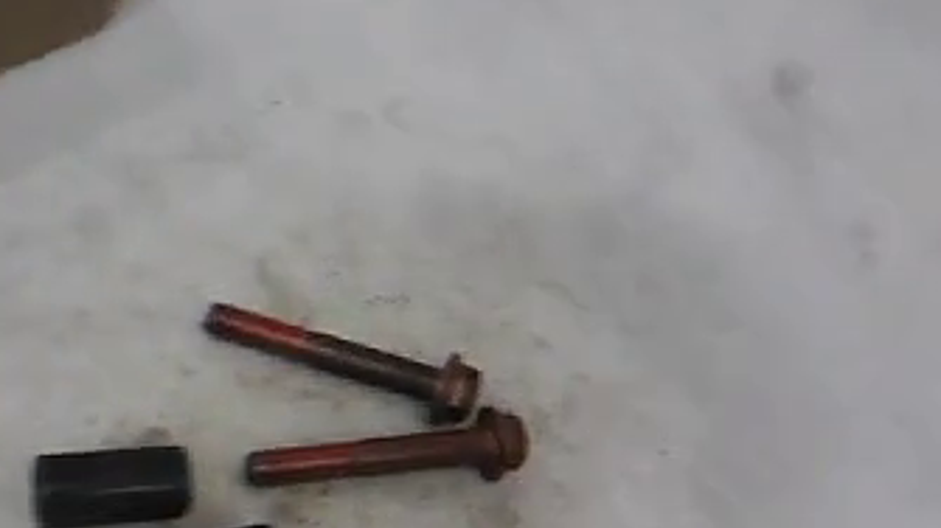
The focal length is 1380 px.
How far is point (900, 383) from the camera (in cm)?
43.8
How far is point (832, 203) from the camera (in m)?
0.46
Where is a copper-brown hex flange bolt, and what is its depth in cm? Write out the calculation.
Location: (445, 388)
Edge pixels: (221, 339), (476, 395)
Apparent size = √((476 - 221)² + (395 - 339)²) = 261 px
Real size ≈ 6.8 cm
Depth = focal length · real size / apparent size = 1380 · 6.8 / 261 = 36.0 cm
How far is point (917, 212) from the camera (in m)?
0.48
